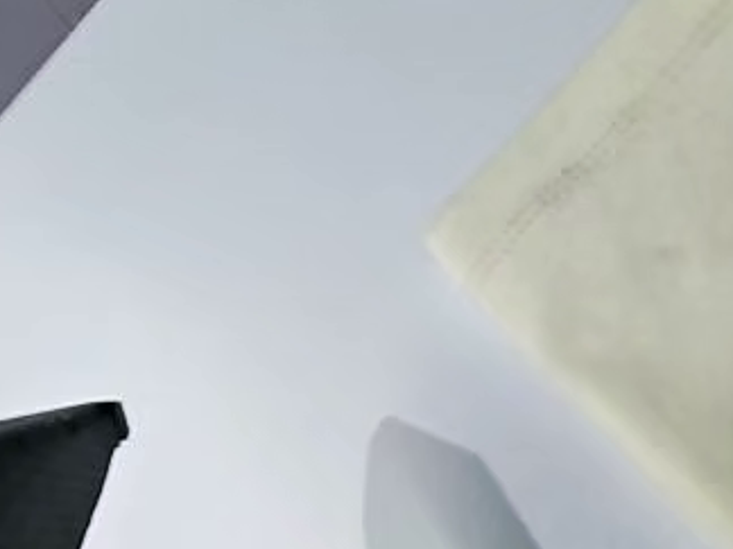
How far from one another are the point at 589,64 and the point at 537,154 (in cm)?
2.1

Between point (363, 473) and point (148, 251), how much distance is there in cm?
11.7

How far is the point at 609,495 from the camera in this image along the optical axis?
0.318 feet

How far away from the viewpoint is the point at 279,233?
0.610ft

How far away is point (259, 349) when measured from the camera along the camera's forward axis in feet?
0.554

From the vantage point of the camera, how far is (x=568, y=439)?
106mm

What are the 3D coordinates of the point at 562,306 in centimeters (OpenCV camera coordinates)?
(3.5, 0.5, 12.0)

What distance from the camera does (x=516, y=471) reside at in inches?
4.29

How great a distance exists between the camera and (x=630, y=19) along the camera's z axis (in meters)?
0.143

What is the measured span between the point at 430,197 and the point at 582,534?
0.276 ft

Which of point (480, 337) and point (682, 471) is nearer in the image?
point (682, 471)

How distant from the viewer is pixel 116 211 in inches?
9.59

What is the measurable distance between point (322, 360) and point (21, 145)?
0.689 ft

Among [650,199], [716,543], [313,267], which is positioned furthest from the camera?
[313,267]

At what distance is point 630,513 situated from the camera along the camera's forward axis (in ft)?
0.307

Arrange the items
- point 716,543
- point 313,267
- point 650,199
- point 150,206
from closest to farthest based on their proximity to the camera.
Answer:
point 716,543 → point 650,199 → point 313,267 → point 150,206

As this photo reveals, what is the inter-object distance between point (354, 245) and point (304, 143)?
0.045 metres

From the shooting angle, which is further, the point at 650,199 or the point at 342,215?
the point at 342,215

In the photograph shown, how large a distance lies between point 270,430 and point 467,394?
50 mm

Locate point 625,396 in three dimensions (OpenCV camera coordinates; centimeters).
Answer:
(4.1, 1.9, 10.4)

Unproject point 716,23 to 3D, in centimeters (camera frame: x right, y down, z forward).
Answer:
(6.4, -4.6, 12.7)

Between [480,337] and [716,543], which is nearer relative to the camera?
[716,543]

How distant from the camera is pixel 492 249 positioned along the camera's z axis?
0.137 meters
